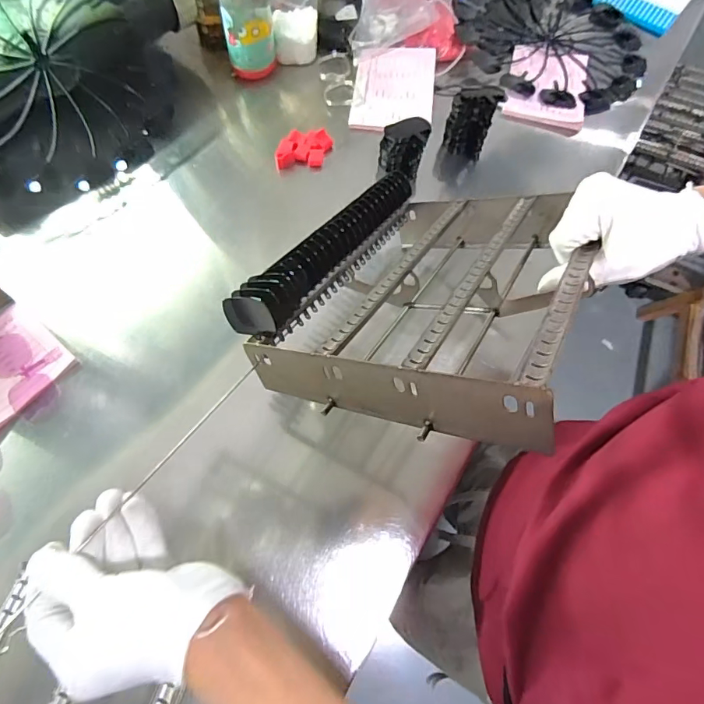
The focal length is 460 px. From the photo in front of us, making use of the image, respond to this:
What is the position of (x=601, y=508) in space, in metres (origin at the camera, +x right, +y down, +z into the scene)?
(0.174, 0.110, 0.336)

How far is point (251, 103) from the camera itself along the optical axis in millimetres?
724

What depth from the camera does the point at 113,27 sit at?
1.960ft

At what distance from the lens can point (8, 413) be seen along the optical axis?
48.9cm

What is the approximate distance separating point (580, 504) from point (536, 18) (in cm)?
87.7

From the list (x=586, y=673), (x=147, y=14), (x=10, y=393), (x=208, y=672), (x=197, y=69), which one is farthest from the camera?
(x=197, y=69)

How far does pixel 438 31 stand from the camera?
0.757 metres

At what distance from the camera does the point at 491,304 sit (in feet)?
1.424

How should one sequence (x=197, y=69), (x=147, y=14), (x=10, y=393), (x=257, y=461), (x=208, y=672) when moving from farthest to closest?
(x=257, y=461) > (x=197, y=69) > (x=147, y=14) > (x=10, y=393) > (x=208, y=672)

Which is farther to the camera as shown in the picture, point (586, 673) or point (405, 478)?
point (405, 478)

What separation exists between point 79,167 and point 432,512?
26.54 inches

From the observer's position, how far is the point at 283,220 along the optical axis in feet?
4.690

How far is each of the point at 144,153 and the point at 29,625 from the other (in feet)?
2.090

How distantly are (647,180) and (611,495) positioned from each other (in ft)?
4.029

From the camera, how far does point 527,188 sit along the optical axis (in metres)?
1.565

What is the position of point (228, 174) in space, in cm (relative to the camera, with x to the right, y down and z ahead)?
(-35.5, -50.5, 126.4)

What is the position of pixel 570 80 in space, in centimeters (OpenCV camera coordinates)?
(35.7, -44.9, 77.2)

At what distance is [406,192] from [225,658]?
493mm

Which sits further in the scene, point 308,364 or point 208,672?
point 308,364

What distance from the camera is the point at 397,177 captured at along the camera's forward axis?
21.70 inches

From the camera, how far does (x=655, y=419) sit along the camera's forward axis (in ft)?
1.081

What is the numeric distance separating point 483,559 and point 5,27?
0.873 m
